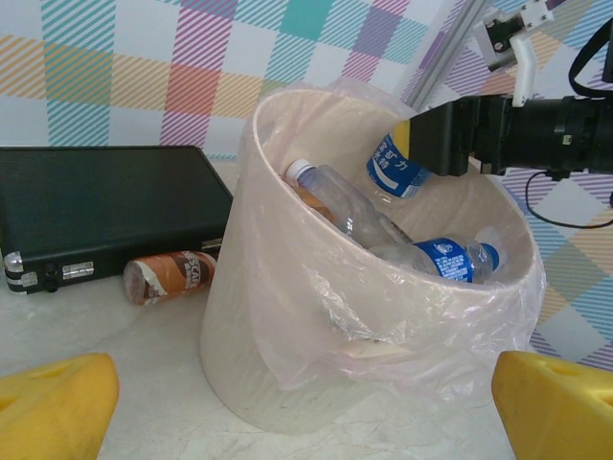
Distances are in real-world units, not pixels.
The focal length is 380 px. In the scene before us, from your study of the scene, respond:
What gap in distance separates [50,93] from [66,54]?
0.222ft

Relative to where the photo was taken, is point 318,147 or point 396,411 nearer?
point 318,147

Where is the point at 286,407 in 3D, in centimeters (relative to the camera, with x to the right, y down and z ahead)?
(-1.4, 17.3, 36.6)

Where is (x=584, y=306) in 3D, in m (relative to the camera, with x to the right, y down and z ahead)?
(0.536, 0.142, 0.703)

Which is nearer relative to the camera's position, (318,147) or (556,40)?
(318,147)

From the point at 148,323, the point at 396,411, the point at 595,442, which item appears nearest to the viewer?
the point at 595,442

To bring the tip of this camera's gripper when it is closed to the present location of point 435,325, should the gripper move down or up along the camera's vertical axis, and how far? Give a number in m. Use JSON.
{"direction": "down", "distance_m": 0.023}

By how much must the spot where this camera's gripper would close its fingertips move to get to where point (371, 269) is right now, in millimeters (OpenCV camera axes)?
(40, -13, 128)

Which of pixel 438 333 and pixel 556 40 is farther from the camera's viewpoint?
pixel 556 40

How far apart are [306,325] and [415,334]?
0.070m

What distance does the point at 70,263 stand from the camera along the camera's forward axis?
416 millimetres

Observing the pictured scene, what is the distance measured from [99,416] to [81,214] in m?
0.431

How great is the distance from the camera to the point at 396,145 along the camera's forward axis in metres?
0.383

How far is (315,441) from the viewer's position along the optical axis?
1.412ft

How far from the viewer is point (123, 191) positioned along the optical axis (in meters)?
0.503

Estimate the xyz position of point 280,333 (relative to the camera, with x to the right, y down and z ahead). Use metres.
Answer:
(-0.015, 0.073, 0.271)

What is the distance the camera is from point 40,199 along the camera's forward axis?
0.444 meters

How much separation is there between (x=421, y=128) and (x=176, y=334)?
1.190 feet

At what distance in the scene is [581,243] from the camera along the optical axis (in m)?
0.700

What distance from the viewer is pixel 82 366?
81 mm

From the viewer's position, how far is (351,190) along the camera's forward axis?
41.2cm

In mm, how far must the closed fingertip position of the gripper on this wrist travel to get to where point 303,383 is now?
207

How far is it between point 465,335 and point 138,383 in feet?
1.112

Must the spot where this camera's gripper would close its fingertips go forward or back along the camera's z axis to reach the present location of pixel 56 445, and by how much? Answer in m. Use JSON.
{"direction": "back", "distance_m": 0.021}

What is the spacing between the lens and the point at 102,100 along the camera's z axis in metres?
0.605

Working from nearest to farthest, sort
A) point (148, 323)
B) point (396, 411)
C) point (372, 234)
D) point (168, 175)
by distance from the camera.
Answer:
point (372, 234) < point (148, 323) < point (396, 411) < point (168, 175)

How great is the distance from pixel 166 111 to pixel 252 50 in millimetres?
189
